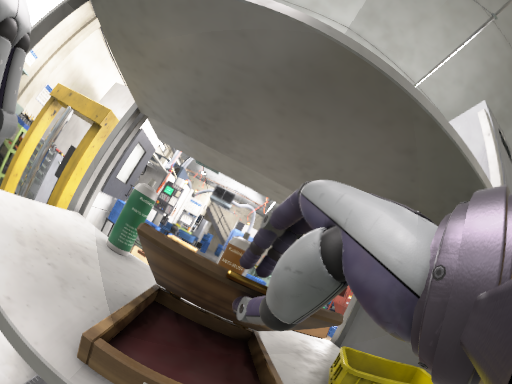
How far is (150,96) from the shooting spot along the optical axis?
0.44m

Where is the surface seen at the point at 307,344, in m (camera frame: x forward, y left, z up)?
(0.415, -0.130, -0.386)

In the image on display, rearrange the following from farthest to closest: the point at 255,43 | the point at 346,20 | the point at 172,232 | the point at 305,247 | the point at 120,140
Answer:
the point at 172,232, the point at 346,20, the point at 120,140, the point at 255,43, the point at 305,247

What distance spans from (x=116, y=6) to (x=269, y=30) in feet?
0.90

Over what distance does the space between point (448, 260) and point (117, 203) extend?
3.31 m

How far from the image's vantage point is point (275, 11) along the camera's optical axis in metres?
0.16

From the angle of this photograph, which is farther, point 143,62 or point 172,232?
point 172,232

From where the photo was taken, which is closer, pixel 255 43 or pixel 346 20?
pixel 255 43

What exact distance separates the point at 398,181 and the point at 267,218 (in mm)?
281

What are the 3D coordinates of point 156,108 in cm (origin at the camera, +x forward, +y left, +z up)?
(48.8, 27.1, 22.7)

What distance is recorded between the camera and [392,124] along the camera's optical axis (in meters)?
0.22

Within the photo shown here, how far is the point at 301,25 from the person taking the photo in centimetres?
16.1

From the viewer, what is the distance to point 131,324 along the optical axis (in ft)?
0.59

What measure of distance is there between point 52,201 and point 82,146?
261mm

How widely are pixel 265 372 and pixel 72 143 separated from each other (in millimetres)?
3546

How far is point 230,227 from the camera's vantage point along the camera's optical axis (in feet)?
53.97

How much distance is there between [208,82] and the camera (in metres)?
0.31

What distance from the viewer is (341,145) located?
1.021 feet

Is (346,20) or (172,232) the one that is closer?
(346,20)

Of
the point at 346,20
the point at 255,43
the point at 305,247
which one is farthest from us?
the point at 346,20

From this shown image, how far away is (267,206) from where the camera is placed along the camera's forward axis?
13441 millimetres

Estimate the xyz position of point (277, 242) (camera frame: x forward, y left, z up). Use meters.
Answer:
(0.185, -0.020, -0.046)

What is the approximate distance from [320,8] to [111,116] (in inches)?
129.50
